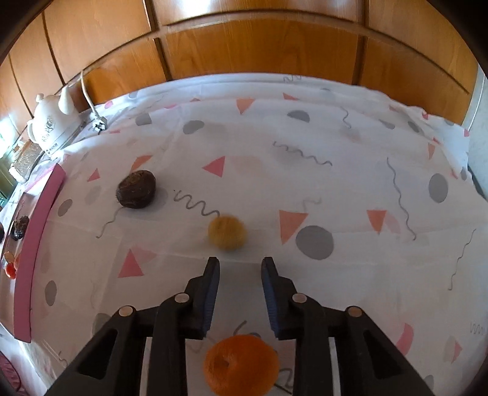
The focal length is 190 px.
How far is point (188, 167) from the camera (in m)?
0.190
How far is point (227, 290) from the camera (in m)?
0.120
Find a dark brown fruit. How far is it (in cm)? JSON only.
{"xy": [136, 189], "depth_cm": 15.5}
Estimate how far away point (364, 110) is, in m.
0.234
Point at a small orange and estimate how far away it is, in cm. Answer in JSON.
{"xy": [241, 362], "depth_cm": 6.9}
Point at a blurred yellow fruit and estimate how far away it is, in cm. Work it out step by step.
Location: (227, 232)
Edge pixels: (226, 250), (228, 215)
Span in the image = √((228 − 226)² + (250 − 215)²) = 35 px
Actual span ≈ 2.6 cm
Distance = focal length × actual span ÷ span in the image = 190 × 2.6 ÷ 35 = 14.1 cm
